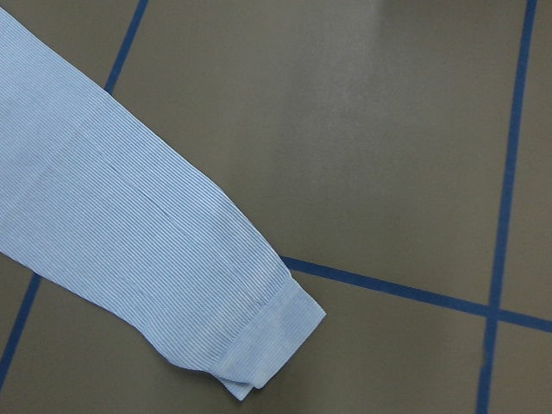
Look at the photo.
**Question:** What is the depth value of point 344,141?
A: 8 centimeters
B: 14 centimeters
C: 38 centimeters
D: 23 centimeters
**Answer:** C

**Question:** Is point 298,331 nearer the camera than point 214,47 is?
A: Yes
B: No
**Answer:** A

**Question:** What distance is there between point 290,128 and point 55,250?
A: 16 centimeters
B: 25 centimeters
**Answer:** B

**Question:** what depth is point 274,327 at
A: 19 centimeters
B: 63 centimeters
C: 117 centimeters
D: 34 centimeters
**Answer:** D

